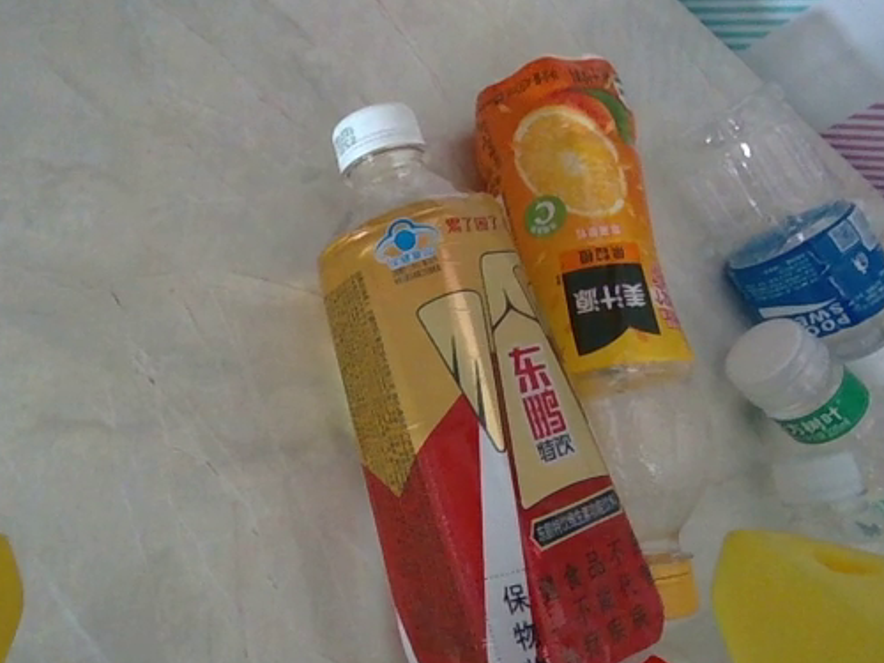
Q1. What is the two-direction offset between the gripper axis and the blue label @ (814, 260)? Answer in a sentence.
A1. To line the gripper up with the blue label @ (814, 260) in its own frame, it should move 0.213m right and 0.050m down.

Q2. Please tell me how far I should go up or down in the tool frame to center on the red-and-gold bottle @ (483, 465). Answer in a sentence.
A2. The TCP, moving up or down in the gripper's frame to center on the red-and-gold bottle @ (483, 465), needs to go 0.047m down.

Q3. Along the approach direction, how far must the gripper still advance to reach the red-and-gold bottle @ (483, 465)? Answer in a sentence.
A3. The forward offset of the red-and-gold bottle @ (483, 465) from the gripper's fingertips along the approach axis is 0.079m.

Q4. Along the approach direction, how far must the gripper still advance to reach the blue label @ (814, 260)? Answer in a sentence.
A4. The forward offset of the blue label @ (814, 260) from the gripper's fingertips along the approach axis is 0.231m.

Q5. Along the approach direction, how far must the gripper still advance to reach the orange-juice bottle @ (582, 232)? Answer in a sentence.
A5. The forward offset of the orange-juice bottle @ (582, 232) from the gripper's fingertips along the approach axis is 0.165m.

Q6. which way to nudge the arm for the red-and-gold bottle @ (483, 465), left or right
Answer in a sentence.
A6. For alignment with the red-and-gold bottle @ (483, 465), the direction of travel is right.

